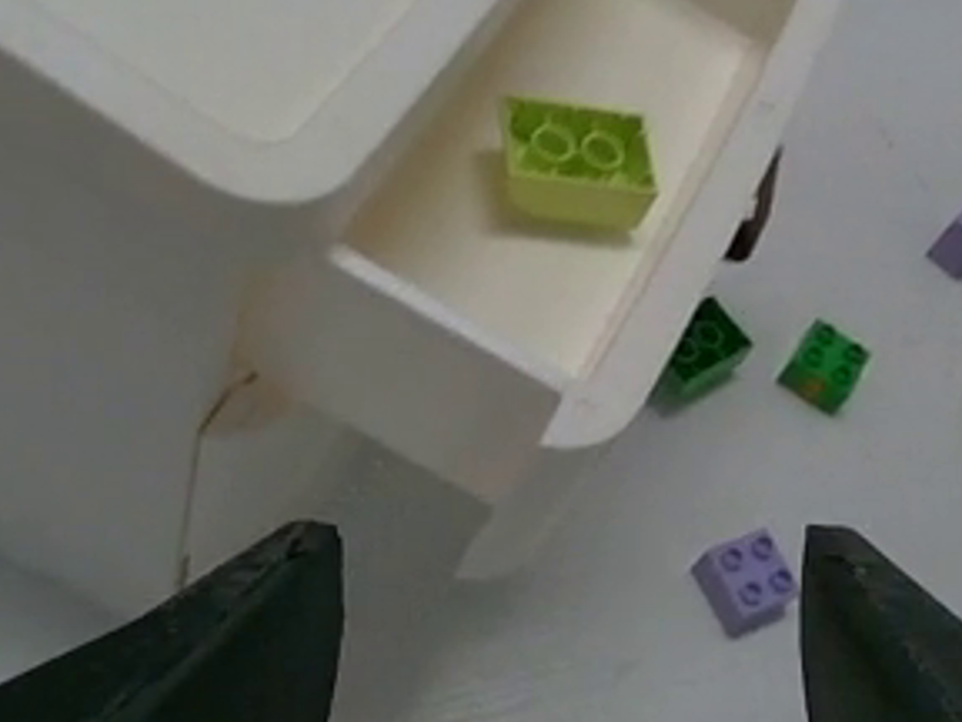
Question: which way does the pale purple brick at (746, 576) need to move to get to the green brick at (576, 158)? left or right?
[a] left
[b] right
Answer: [a] left

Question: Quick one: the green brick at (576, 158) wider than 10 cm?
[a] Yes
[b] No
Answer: [b] No

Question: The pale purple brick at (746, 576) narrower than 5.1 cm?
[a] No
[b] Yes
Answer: [b] Yes

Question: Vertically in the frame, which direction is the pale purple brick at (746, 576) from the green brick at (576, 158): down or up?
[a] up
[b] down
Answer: [b] down

